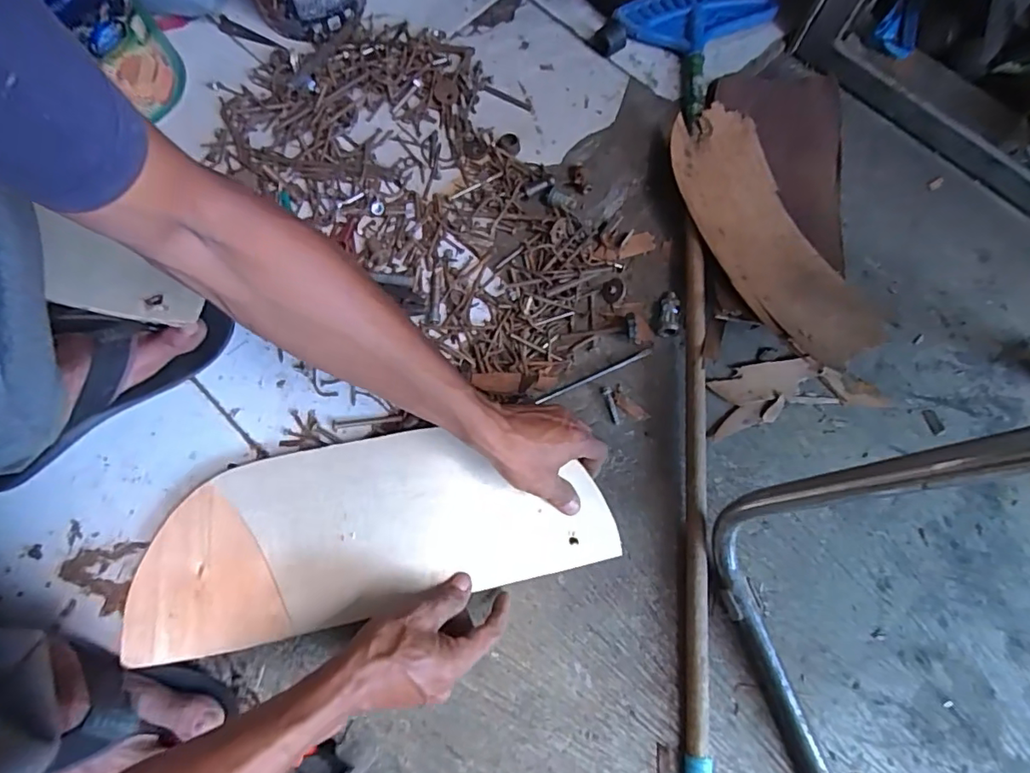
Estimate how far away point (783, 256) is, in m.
0.555
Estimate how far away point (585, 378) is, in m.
0.565
